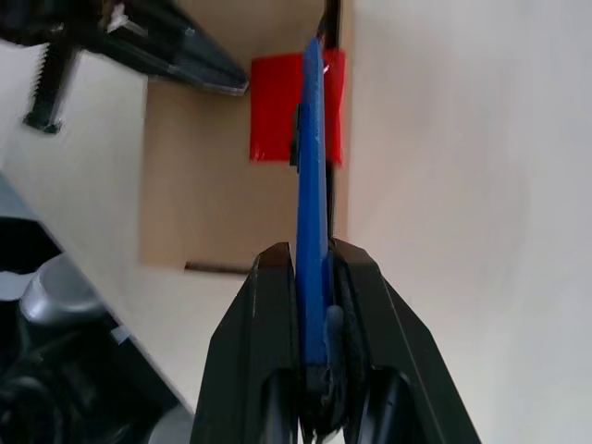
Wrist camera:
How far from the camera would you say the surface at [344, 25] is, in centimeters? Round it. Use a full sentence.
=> In this image, the depth of the surface at [344, 25] is roughly 13 centimeters.
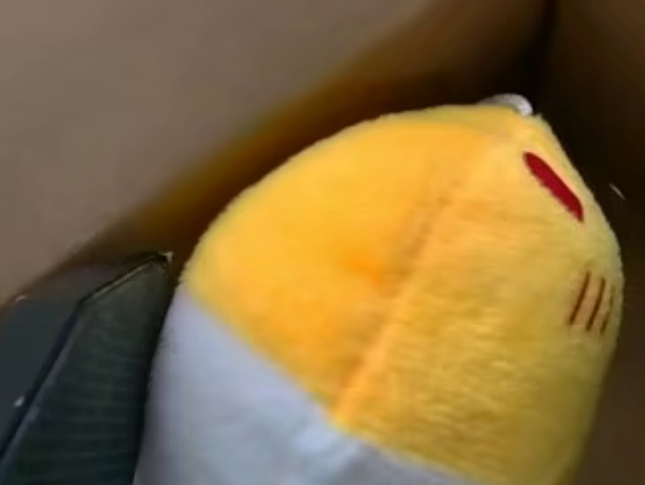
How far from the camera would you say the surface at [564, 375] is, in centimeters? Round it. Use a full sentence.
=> In this image, the depth of the surface at [564, 375] is roughly 9 centimeters.
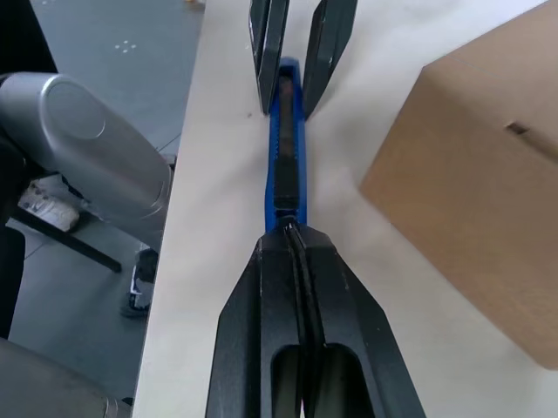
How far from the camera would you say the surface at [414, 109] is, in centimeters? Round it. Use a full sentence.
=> In this image, the depth of the surface at [414, 109] is roughly 10 centimeters.
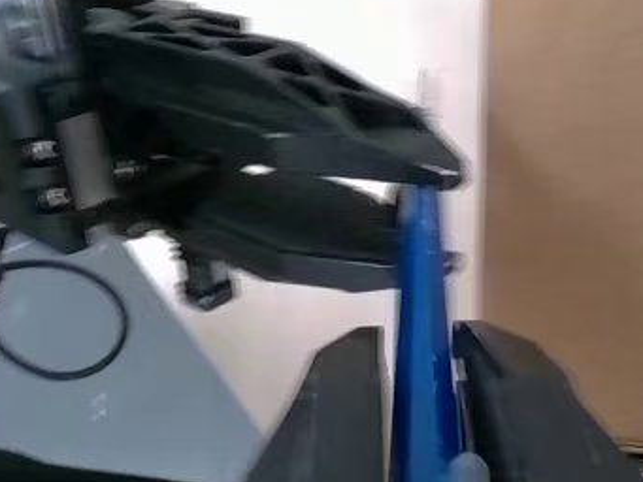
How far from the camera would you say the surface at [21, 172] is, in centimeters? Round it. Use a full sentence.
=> In this image, the depth of the surface at [21, 172] is roughly 15 centimeters.
